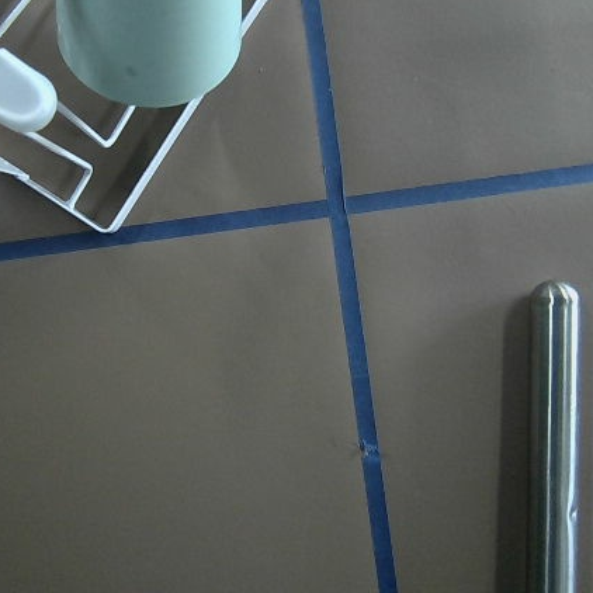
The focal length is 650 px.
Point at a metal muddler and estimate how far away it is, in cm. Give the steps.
Pixel: (554, 298)
Opposite edges: (530, 436), (579, 437)
Span in the image = sqrt((579 - 530)**2 + (437 - 436)**2) = 49 px
True span ~ 2.5 cm
Depth = focal length * true span / span in the image = 650 * 2.5 / 49 = 33.2 cm
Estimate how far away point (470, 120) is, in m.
0.349
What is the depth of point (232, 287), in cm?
35.4
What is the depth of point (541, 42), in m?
0.347
